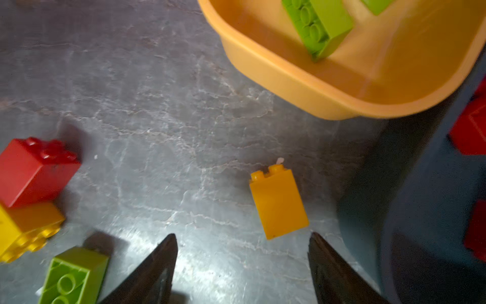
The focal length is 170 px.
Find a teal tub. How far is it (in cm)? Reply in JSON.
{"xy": [421, 210], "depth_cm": 14.4}
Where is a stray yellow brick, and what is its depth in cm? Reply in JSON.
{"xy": [278, 203], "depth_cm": 12.2}
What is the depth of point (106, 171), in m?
0.159
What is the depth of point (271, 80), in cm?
11.9
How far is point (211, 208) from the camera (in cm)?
15.4
